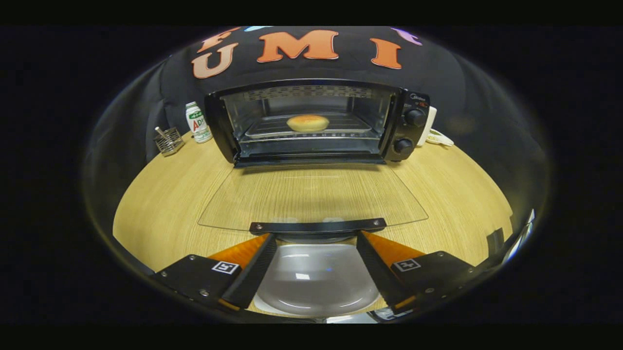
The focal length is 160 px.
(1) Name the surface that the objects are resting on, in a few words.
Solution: A light wood-grain tabletop.
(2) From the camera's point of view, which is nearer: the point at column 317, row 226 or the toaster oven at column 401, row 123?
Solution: point at column 317, row 226
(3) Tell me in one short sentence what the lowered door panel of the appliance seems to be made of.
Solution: It seems to be made of clear glass.
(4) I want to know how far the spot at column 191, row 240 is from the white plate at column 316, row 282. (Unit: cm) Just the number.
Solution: 18.5
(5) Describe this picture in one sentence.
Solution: A gripper camera looks at an open black toaster oven with a round, bread-like item on its rack, set on a light wooden table in front of a black backdrop with orange letters.
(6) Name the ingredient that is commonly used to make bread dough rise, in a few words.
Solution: Yeast.
